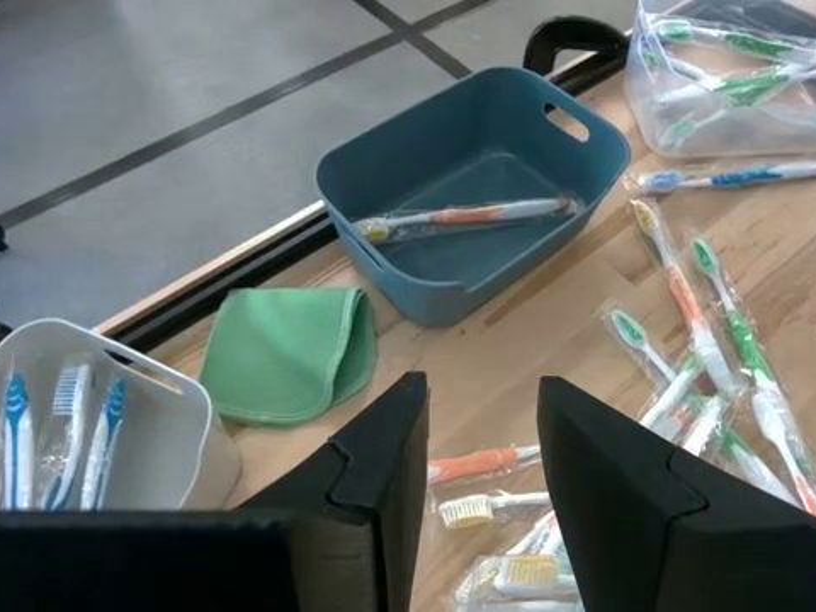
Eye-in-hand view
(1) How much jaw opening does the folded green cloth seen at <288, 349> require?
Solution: ~4.5 inches
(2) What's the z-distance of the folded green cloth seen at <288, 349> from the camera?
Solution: ~14.6 inches
